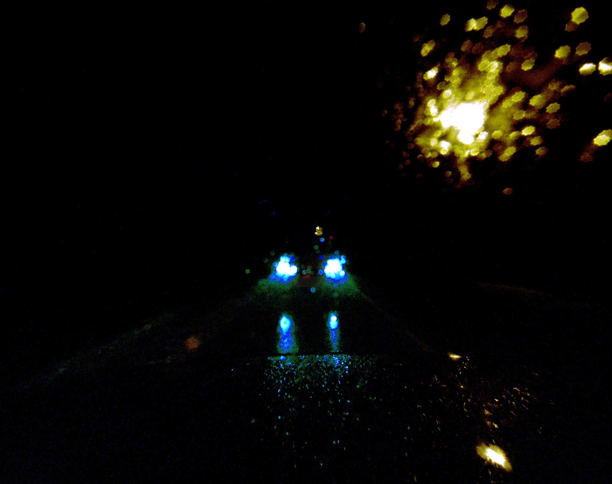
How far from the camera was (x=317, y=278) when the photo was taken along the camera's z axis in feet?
20.6

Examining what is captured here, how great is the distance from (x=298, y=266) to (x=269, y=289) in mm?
2258

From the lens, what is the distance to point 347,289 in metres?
7.60

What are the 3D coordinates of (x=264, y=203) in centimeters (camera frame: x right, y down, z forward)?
(-838, -792, 4183)

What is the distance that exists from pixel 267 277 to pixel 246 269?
11.2ft

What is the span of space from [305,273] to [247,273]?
6.89 m

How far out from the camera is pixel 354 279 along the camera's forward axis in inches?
384

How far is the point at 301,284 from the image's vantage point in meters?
6.03

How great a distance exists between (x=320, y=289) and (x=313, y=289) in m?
0.22

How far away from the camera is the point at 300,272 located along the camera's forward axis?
6008 millimetres

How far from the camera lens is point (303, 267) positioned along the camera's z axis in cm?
628

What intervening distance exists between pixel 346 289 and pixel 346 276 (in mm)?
3358

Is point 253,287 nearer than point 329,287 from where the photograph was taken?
No

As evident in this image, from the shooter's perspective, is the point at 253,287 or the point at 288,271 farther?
the point at 253,287

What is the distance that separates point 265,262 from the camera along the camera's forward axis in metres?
17.9

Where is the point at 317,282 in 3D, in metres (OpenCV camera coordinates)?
(0.29, 1.05, 5.97)

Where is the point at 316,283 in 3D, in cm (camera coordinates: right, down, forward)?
(26, 109, 594)

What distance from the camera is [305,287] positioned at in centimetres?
599

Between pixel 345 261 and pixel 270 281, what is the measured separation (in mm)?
10519

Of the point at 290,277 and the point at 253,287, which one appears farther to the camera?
the point at 253,287

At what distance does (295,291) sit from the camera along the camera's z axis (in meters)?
5.97
